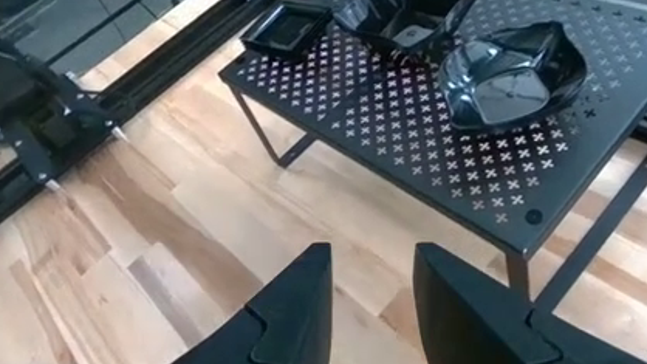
Operator here: in the gripper camera, should I jog up or down to aim at the small dark plate at pixel [285, 33]?
Up

Determine if the end effector, advanced 11 cm along its pointing direction, would still be short of the black perforated stand at pixel [505, 182]. (Y/N)
Y

Left or right of the claw is the small dark plate at pixel [285, 33]?
Left

left/right distance from the fingertips to the black perforated stand at pixel [505, 182]
Right 9.6 cm

How much more forward travel do the fingers need to be level with the small dark plate at pixel [285, 33]?
35.8 cm

